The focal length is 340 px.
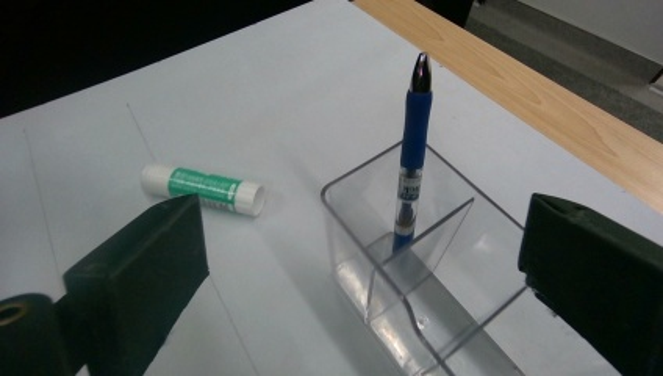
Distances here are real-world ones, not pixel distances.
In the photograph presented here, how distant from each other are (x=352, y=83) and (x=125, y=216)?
242 mm

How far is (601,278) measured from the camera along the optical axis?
7.0cm

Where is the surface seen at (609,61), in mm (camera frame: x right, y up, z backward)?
(1099, 496, -1334)

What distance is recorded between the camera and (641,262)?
0.06m

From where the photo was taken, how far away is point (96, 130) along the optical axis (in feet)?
1.07

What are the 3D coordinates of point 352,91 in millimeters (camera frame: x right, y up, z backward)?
(22, 97, -346)

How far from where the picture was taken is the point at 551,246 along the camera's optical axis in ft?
0.27

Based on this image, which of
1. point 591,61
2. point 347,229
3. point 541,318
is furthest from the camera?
point 591,61

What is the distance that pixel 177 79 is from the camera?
0.37 metres

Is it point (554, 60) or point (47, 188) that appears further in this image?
point (554, 60)

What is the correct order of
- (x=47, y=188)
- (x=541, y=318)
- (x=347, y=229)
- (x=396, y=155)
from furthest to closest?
(x=47, y=188), (x=541, y=318), (x=396, y=155), (x=347, y=229)

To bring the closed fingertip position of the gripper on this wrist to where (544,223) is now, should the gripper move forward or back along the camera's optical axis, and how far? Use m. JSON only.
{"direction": "back", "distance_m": 0.029}

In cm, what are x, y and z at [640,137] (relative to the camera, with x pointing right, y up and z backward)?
(29.6, 4.8, -32.3)

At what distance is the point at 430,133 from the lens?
1.012 feet

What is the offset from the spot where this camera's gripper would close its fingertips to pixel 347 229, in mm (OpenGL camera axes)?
(-2, -11, -31)

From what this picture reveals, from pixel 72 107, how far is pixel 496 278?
412mm

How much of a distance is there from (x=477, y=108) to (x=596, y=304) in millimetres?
287

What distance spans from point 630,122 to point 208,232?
149.1 centimetres

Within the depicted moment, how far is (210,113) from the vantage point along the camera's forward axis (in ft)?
1.10

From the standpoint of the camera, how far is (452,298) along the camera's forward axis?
0.23 metres

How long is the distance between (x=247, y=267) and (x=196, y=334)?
0.05 m

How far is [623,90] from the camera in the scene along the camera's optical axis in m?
1.28

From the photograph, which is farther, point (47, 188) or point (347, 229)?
point (47, 188)

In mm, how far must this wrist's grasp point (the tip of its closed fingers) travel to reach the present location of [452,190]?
74

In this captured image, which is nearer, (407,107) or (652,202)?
(407,107)

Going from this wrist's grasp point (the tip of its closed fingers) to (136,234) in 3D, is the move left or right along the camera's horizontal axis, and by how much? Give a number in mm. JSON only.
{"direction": "left", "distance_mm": 49}

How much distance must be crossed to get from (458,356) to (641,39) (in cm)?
160.4
